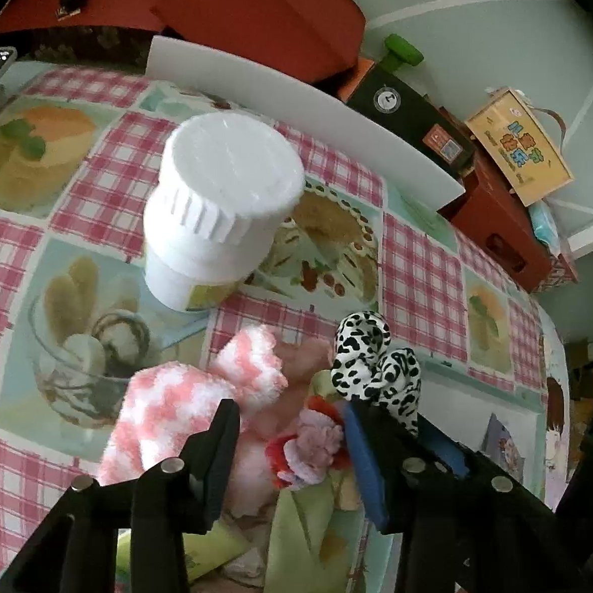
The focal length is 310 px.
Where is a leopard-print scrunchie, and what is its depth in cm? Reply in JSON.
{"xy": [366, 372], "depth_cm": 13.8}
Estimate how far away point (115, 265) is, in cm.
15.5
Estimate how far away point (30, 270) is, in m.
0.13
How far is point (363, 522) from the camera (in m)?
0.18
